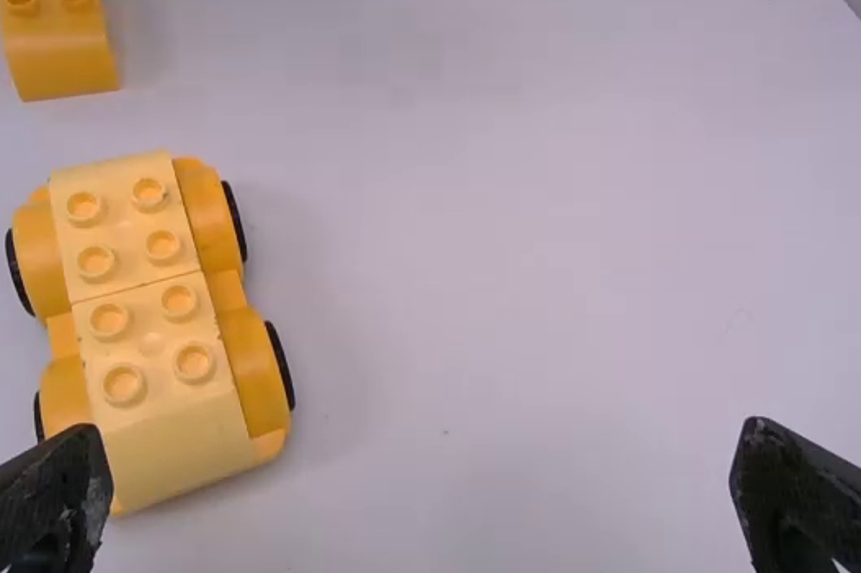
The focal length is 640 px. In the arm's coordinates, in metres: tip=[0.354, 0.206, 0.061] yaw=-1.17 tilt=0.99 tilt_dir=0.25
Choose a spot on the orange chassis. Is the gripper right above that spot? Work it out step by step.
Orange chassis: at (229, 294)
Where the gripper would land: (346, 521)
Offset right in the image ~ -0.038 m
Offset up in the image ~ 0.055 m
Image right, in the arm's axes = (cos(yaw), sin(yaw)) = (cos(-1.17), sin(-1.17)) = (0.390, -0.921)
Image up, in the arm's axes = (-sin(yaw), cos(yaw)) = (0.921, 0.390)
Move = offset right * image right + offset up * image up = -0.038 * (0.390, -0.921) + 0.055 * (0.921, 0.390) = (0.036, 0.056) m
Target = tip + move = (0.354, 0.206) + (0.036, 0.056) = (0.390, 0.262) m
Distance to move = sqrt(0.036**2 + 0.056**2) = 0.067 m
Lined up (within 0.02 m)? 0.067 >= 0.02, so no
